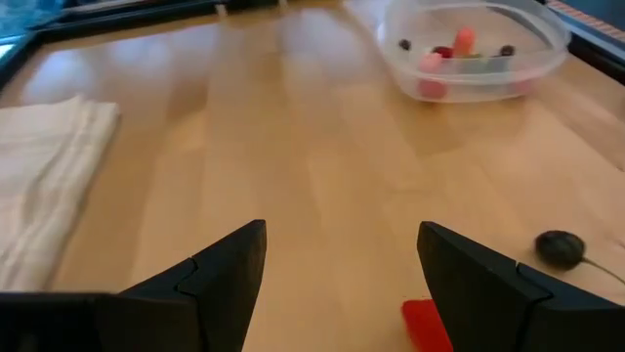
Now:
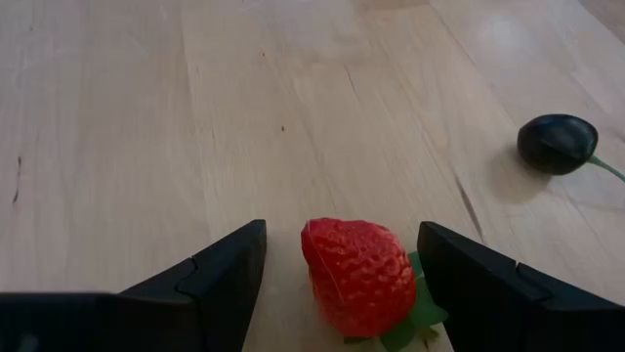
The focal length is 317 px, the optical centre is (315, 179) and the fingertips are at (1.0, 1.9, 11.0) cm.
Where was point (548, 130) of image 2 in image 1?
[553, 241]
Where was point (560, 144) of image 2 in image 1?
[560, 250]
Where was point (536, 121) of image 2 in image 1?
[545, 234]
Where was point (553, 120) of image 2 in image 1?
[555, 235]
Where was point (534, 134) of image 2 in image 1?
[545, 242]
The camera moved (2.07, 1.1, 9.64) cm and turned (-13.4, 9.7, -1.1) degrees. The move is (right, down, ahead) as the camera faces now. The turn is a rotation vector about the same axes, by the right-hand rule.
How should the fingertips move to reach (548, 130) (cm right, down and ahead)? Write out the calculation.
Same point in image 1: (553, 241)
Lens distortion: small
With the camera's turn undone = (553, 241) rotated by (13.4, -9.7, 1.1) degrees = (474, 167)
Parallax in x = 474 - 548 = -74 px
Pixels from centre = 474 - 315 = 159 px
Depth = (focal length * move right - pixels from centre * move ahead) / parallax = (317 * 2.07 - 159 * 9.64) / (-74) = (656.19 - 1532.76) / (-74) = -876.57 / (-74) = 11.8 cm
Right of the camera = (x - centre x) * depth / focal length = (548 - 315) * 11.8 / 317 = 8.7 cm
Down from the camera = (y - centre y) * depth / focal length = (130 - 179) * 11.8 / 317 = -1.8 cm
Offset = (right, down, depth) - fingertips = (8.7, -1.8, 11.8) - (1.0, 1.9, 11.0) = (7.7, -3.7, 0.8) cm
Is that point where the fingertips would close? no
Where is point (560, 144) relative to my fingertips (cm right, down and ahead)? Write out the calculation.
Same point in image 1: (560, 250)
Lens distortion: small
With the camera's turn undone = (560, 250) rotated by (13.4, -9.7, 1.1) degrees = (479, 175)
Parallax in x = 479 - 560 = -81 px
Pixels from centre = 479 - 315 = 164 px
Depth = (focal length * move right - pixels from centre * move ahead) / parallax = (317 * 2.07 - 164 * 9.64) / (-81) = (656.19 - 1580.96) / (-81) = -924.77 / (-81) = 11.4 cm
Right of the camera = (x - centre x) * depth / focal length = (560 - 315) * 11.4 / 317 = 8.8 cm
Down from the camera = (y - centre y) * depth / focal length = (144 - 179) * 11.4 / 317 = -1.3 cm
Offset = (right, down, depth) - fingertips = (8.8, -1.3, 11.4) - (1.0, 1.9, 11.0) = (7.8, -3.2, 0.4) cm
Is that point where the fingertips would close? no
